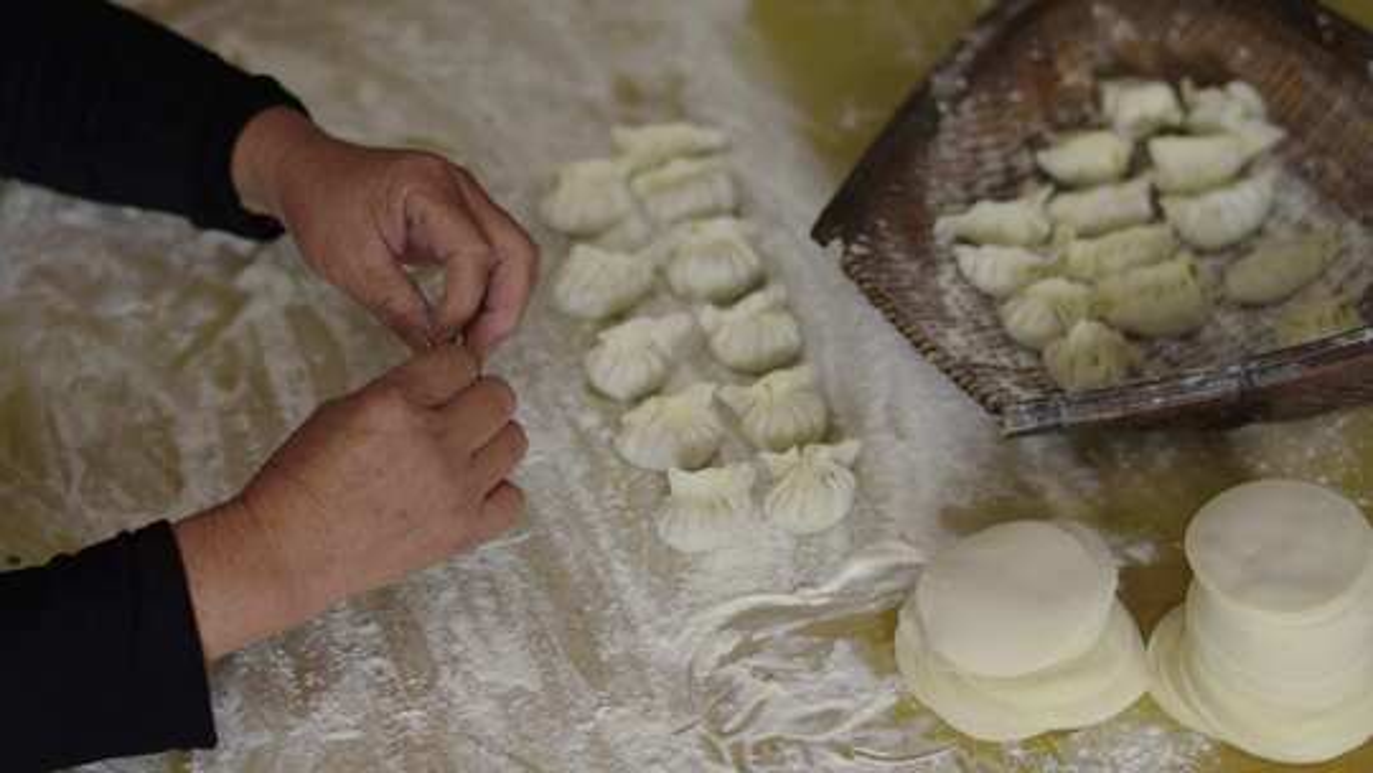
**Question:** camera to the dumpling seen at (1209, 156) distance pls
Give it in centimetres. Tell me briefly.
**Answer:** Approximately 117 cm.

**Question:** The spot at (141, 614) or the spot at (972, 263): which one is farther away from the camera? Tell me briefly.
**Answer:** The spot at (972, 263) is deeper.

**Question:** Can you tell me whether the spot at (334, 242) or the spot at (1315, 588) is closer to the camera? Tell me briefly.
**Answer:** It looks like the spot at (1315, 588) is nearer.

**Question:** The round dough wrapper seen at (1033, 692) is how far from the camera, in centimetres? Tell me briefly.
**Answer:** The round dough wrapper seen at (1033, 692) sits about 97 cm away.

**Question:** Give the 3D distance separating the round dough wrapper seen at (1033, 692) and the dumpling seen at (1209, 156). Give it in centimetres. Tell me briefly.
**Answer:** About 31 cm apart.

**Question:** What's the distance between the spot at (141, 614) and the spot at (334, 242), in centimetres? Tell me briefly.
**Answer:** It comes to 21 cm.

